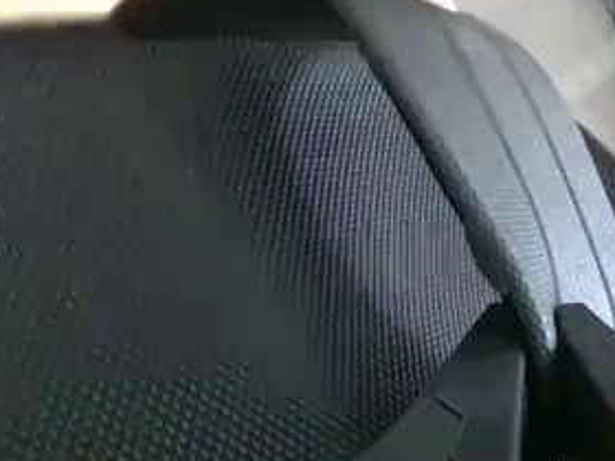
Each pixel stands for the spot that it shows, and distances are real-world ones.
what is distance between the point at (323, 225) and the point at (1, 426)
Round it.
3 inches.

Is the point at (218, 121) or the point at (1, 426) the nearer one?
The point at (1, 426).

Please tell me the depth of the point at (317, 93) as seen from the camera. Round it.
7 inches.

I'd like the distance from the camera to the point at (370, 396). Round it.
6 inches.

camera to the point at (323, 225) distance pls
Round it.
7 inches.

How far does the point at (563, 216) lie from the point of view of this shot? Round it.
5 inches.

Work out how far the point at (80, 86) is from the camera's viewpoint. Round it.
8 inches.

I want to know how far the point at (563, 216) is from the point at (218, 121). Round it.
4 inches.

